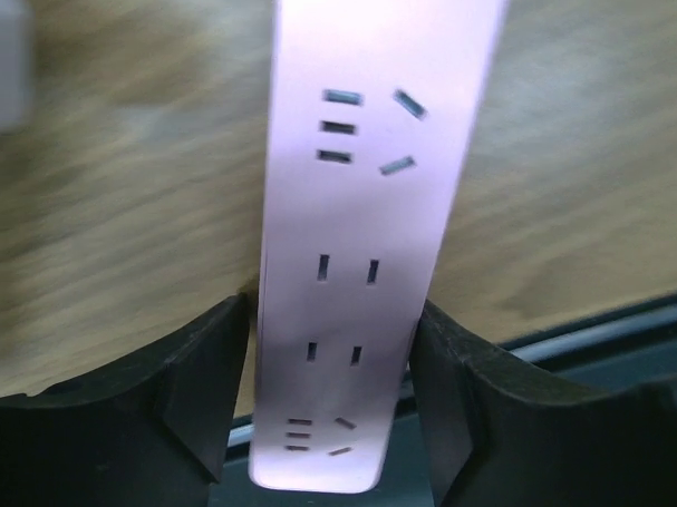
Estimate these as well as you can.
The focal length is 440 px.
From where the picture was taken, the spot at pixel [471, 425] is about 7.3 cm away.
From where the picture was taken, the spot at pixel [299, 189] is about 10.5 cm away.
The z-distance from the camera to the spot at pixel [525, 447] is 5.5 cm.
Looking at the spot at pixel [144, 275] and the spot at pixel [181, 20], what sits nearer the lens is the spot at pixel [181, 20].
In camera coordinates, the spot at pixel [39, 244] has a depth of 14.5 cm.
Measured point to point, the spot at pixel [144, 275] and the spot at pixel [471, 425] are 11.9 cm apart.
